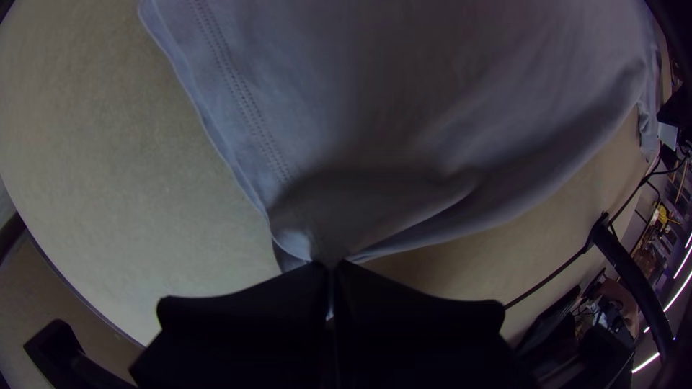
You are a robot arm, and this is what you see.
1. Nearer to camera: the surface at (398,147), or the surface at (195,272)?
The surface at (398,147).
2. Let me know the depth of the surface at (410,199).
0.110 meters.
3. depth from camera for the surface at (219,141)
0.093 meters.
